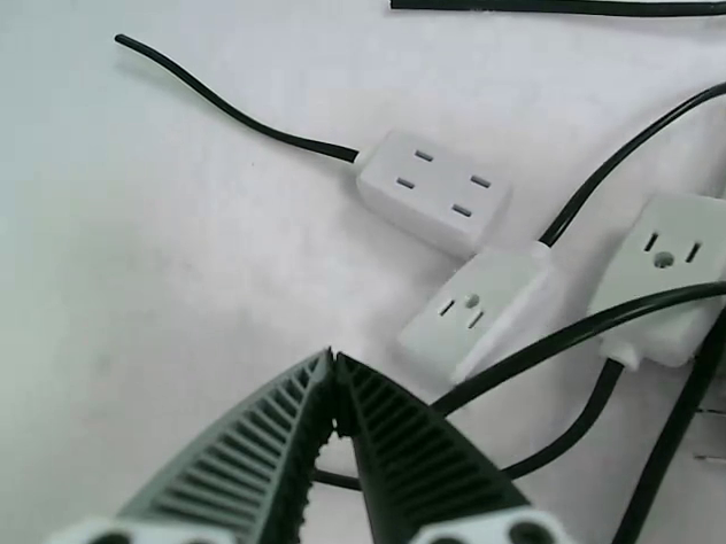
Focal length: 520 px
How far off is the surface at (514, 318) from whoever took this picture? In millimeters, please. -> 142 mm
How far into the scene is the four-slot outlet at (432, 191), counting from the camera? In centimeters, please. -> 15.5 cm
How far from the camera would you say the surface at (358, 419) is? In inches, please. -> 4.2 in
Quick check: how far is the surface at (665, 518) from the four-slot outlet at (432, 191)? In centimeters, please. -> 10.8 cm
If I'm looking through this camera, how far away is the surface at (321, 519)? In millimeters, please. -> 149 mm
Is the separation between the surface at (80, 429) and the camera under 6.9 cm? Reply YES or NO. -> NO
